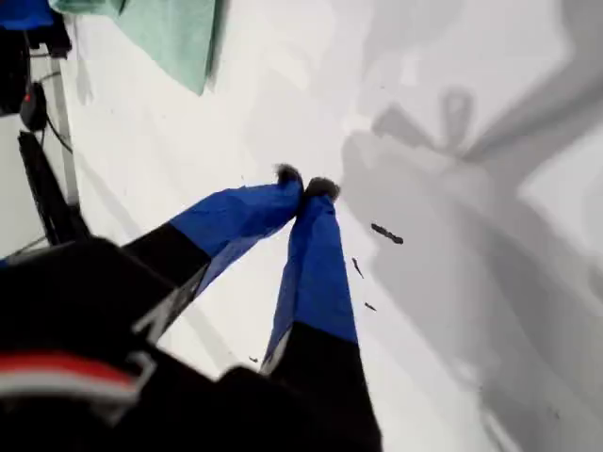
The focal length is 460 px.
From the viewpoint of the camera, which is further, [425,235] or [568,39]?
[425,235]

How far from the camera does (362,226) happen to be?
192 mm

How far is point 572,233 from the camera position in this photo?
0.433 feet

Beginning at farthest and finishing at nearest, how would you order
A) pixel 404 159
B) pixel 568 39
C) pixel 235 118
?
pixel 235 118
pixel 404 159
pixel 568 39

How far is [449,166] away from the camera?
15.5 cm

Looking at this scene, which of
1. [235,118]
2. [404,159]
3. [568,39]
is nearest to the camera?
[568,39]

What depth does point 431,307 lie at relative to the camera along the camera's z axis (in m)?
0.176

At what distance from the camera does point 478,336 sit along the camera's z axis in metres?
0.164

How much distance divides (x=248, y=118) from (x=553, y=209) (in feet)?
0.498

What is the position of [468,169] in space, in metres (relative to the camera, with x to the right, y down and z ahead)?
(0.055, -0.018, 0.151)

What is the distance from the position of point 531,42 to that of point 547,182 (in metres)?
0.039

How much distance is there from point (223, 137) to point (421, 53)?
133 millimetres

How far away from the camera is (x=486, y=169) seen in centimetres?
14.6

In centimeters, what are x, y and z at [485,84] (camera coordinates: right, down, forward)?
(5.7, -4.3, 14.2)

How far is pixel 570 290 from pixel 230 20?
0.191 meters

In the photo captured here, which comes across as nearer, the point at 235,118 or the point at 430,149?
the point at 430,149

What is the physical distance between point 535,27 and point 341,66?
2.84 inches

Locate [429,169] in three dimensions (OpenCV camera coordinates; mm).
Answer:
(46, -20, 162)

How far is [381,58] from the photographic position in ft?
0.545

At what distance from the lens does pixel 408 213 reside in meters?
0.173

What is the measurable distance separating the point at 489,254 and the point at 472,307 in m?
0.022

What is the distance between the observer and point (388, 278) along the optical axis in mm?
188
